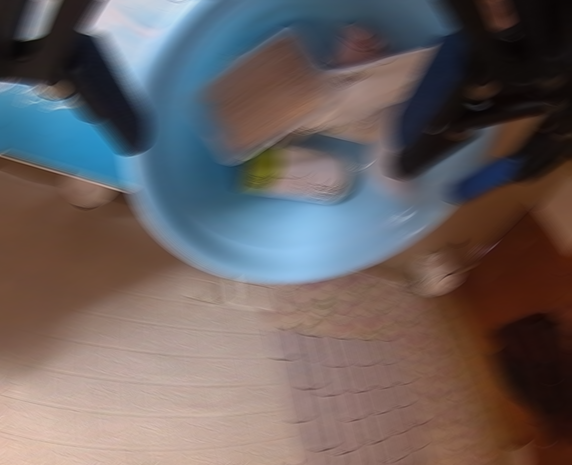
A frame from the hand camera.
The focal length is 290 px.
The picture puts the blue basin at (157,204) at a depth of 0.158 m.
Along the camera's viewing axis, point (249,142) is 0.190 m out.
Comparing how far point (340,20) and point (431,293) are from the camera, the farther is point (431,293).
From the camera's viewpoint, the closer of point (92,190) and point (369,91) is point (369,91).
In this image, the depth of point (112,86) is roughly 0.073 m.
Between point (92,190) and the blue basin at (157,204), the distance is 0.601 m.
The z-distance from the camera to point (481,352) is 1.552 m.
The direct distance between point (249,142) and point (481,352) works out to 2.142 m.
